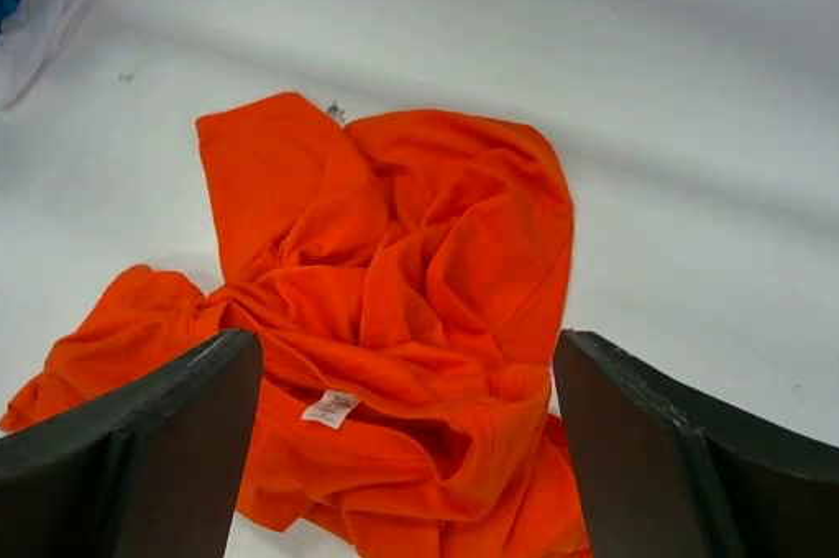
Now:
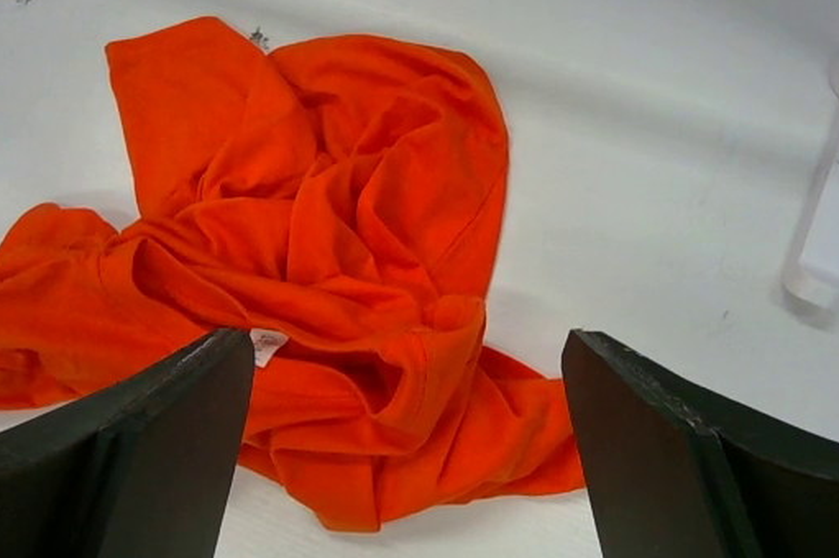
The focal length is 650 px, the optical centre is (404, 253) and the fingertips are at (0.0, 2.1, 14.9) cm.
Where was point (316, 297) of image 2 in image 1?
[387, 362]
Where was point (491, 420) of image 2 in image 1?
[557, 490]
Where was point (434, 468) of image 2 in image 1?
[500, 535]
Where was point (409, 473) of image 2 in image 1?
[475, 539]
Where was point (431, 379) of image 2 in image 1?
[498, 448]
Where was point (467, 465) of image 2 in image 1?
[532, 533]
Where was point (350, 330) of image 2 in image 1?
[419, 396]
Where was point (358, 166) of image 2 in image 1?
[429, 235]
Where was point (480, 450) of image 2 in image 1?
[545, 519]
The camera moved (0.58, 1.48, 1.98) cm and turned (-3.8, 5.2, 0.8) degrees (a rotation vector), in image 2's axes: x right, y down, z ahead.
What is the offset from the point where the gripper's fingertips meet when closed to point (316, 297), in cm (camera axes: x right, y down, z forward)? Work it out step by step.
Match in image 1: (387, 362)
Lens distortion: small
Corrected for the turn = (387, 362) rotated by (3.8, -5.2, -0.8) degrees = (329, 319)
Parallax in y = 319 - 297 = 22 px
Pixels from centre = 319 - 253 = 66 px
Depth = (focal length × move down - pixels from centre × move ahead) / parallax = (650 × 1.48 - 66 × 1.98) / 22 = (962 - 130.68) / 22 = 831.32 / 22 = 37.8 cm
Right of the camera = (x - centre x) × depth / focal length = (316 - 404) × 37.8 / 650 = -5.1 cm
Down from the camera = (y - centre y) × depth / focal length = (297 - 253) × 37.8 / 650 = 2.6 cm
From the fingertips = (right, down, depth) - fingertips = (-5.1, 2.6, 37.8) - (0.0, 2.1, 14.9) = (-5.1, 0.5, 22.9) cm
Would the fingertips close on that exact spot? no
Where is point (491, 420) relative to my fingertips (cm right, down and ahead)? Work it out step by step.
Match in image 1: (557, 490)
Lens distortion: small
Corrected for the turn = (557, 490) rotated by (3.8, -5.2, -0.8) degrees = (496, 437)
Parallax in y = 437 - 420 = 17 px
Pixels from centre = 437 - 253 = 184 px
Depth = (focal length × move down - pixels from centre × move ahead) / parallax = (650 × 1.48 - 184 × 1.98) / 17 = (962 - 364.32) / 17 = 597.68 / 17 = 35.2 cm
Right of the camera = (x - centre x) × depth / focal length = (491 - 404) × 35.2 / 650 = 4.7 cm
Down from the camera = (y - centre y) × depth / focal length = (420 - 253) × 35.2 / 650 = 9.0 cm
From the fingertips = (right, down, depth) - fingertips = (4.7, 9.0, 35.2) - (0.0, 2.1, 14.9) = (4.7, 6.9, 20.3) cm
Would the fingertips close on that exact spot? no
